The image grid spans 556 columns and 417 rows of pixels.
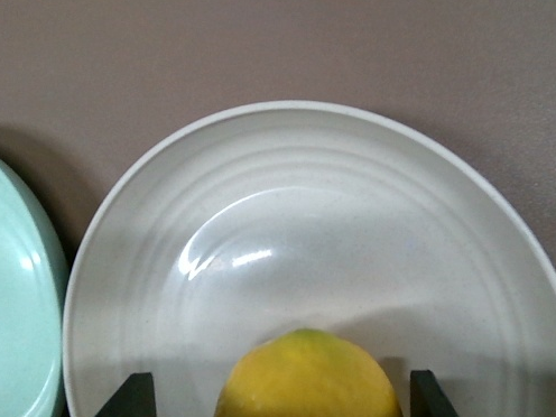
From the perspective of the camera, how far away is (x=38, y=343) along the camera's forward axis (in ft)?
0.755

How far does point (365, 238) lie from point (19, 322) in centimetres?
19.2

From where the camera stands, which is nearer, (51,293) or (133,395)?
(133,395)

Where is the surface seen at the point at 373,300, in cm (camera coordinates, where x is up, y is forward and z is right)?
(-3.4, 15.4, 3.5)

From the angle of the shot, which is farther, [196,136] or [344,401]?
[196,136]

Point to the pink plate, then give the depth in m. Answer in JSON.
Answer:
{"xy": [321, 240], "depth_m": 0.161}

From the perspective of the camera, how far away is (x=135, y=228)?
0.180 metres

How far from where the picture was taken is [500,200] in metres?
0.125

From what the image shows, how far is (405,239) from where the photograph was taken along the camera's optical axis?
0.491 feet

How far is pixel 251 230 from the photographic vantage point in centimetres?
17.3

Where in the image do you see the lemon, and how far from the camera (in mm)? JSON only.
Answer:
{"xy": [307, 410], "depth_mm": 123}

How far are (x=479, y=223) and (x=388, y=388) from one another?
0.197ft

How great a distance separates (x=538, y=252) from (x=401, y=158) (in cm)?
5.1

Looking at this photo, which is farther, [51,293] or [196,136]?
[51,293]

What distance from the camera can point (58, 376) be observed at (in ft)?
0.637

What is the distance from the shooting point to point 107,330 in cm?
18.7

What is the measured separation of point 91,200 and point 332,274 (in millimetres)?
130

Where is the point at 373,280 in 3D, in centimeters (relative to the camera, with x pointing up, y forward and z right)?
(-2.6, 15.4, 3.5)

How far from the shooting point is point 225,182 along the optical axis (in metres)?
0.174
